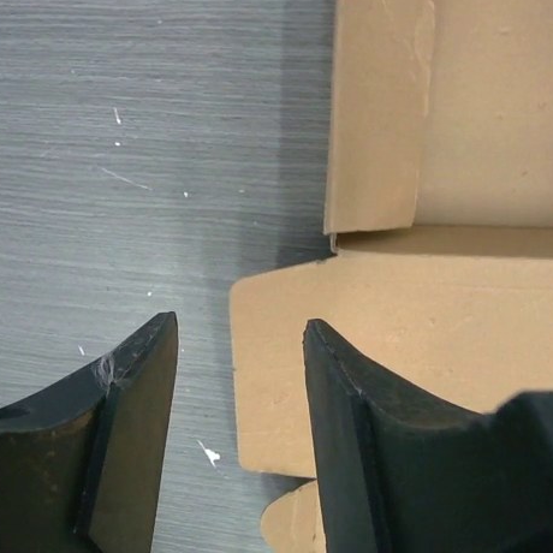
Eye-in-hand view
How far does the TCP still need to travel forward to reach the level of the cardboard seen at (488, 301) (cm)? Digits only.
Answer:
6.0
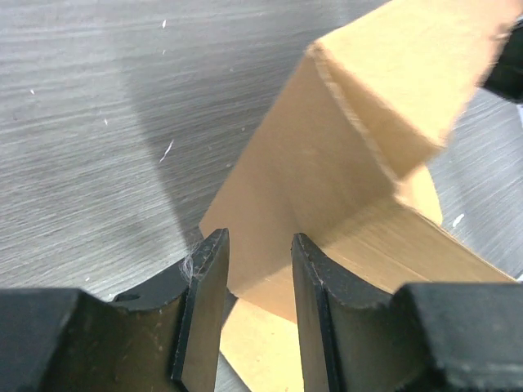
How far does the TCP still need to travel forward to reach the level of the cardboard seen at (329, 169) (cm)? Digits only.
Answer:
1.0
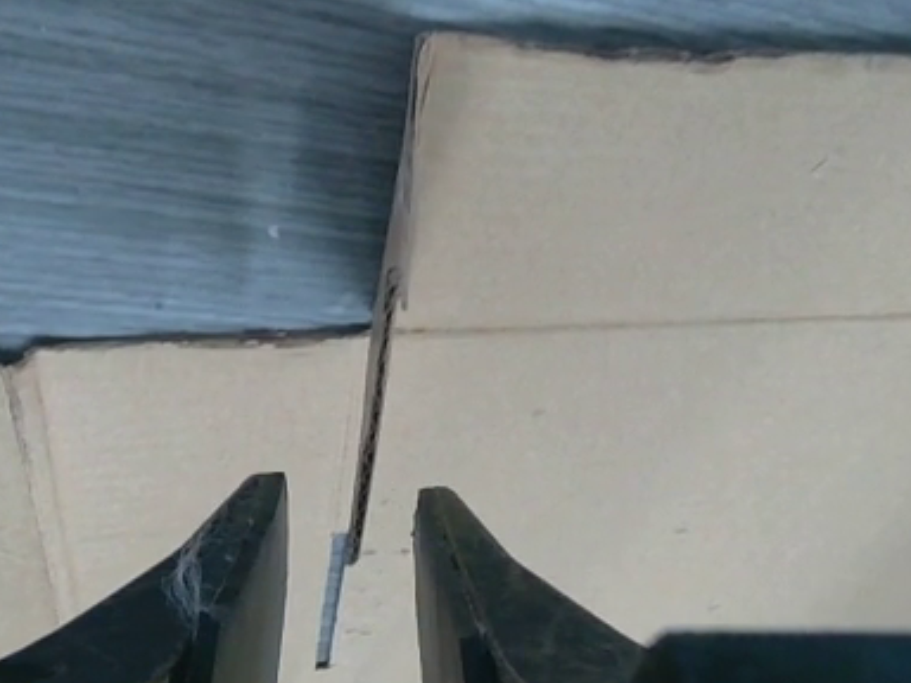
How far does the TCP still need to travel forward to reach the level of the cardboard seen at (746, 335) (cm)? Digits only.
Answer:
5.3
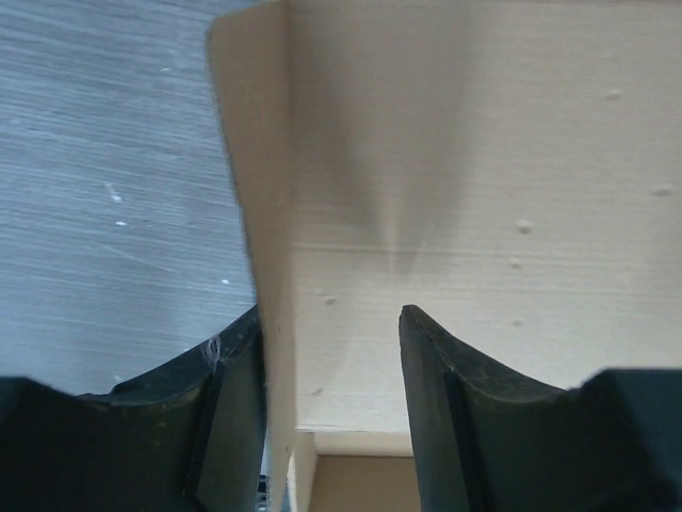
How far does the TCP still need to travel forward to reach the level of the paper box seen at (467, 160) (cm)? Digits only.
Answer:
4.6
